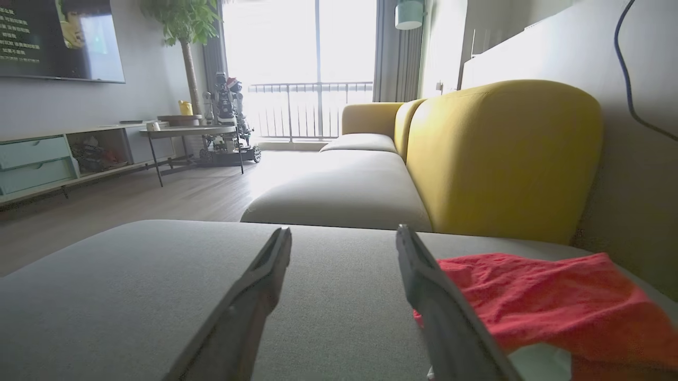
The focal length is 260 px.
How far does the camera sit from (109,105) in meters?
2.415

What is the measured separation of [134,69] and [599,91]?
3.634 meters

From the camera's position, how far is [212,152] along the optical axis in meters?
2.997

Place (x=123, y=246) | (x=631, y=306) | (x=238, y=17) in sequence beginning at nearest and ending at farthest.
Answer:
(x=631, y=306)
(x=123, y=246)
(x=238, y=17)

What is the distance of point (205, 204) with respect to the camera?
1845 millimetres

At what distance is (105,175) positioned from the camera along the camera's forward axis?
2456 millimetres

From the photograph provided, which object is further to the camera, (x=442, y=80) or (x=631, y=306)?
(x=442, y=80)

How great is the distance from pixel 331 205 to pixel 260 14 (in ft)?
13.518

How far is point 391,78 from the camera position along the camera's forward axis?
351.4cm

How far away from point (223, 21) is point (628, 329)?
4576 millimetres

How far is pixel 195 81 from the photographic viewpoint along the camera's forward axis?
10.534ft

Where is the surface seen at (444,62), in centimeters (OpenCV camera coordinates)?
(82.7, -117.8, 204.5)

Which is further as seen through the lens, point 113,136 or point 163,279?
point 113,136

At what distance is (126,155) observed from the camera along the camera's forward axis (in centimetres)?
229.5

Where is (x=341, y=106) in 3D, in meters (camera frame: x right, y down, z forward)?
(0.039, -1.592, 3.937)

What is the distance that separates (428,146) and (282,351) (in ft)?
2.800

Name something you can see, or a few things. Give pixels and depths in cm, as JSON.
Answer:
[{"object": "TV cabinet", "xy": [47, 164], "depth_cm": 167.7}, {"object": "side table", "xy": [185, 133], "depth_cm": 223.7}]

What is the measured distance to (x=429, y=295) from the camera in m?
0.078
